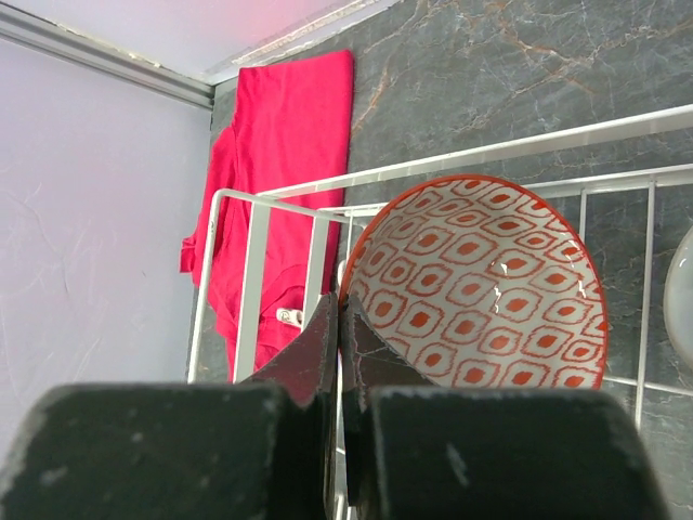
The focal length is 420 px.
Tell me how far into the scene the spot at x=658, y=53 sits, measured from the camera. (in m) 0.215 m.
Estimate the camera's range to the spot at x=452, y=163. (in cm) 18.0 cm.
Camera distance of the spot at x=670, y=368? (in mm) 199 mm.
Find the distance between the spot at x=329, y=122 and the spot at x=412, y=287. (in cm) 26.3 cm.
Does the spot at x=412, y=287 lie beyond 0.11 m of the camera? Yep.
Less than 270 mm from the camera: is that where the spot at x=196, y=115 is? Nope.
